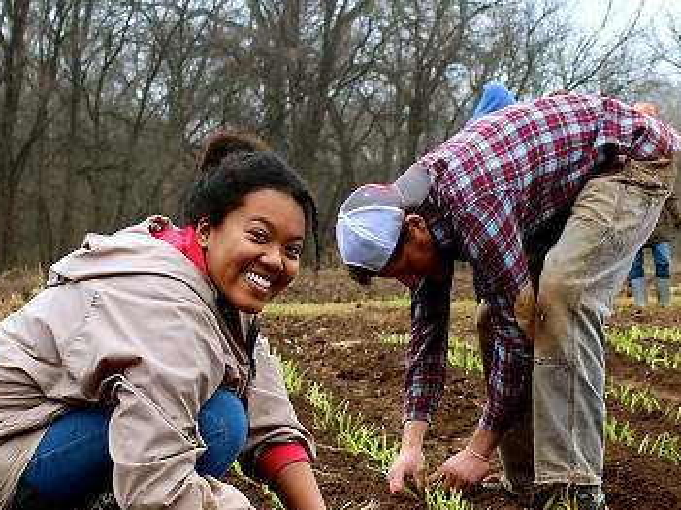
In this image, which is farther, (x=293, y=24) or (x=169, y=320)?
(x=293, y=24)

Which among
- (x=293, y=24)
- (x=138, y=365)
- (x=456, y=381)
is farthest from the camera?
(x=293, y=24)

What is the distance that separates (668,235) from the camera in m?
9.99

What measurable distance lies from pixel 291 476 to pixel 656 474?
182 cm

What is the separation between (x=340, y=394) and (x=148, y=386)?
3.95 m

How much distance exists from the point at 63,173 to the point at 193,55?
4.53 meters

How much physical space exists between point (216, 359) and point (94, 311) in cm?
29

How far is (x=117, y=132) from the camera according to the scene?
29.3 meters

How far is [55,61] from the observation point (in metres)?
24.5

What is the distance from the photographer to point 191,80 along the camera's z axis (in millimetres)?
28059

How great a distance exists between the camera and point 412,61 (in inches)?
1070

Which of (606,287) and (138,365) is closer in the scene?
(138,365)

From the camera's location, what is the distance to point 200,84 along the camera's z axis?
27.7 meters

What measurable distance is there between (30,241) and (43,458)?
27.1m

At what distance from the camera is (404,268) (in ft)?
11.2

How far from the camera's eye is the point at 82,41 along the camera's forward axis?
25902 mm

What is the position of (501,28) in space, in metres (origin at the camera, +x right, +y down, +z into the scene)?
(3.65, -5.12, 27.17)

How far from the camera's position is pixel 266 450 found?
308 cm

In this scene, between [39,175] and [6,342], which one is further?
[39,175]

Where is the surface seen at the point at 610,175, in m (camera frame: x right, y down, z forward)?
(0.85, -0.25, 3.71)

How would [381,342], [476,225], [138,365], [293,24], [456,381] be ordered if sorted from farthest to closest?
[293,24] → [381,342] → [456,381] → [476,225] → [138,365]

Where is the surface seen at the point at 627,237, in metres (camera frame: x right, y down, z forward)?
(0.89, -0.06, 3.64)

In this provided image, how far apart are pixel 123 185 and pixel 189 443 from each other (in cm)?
2465
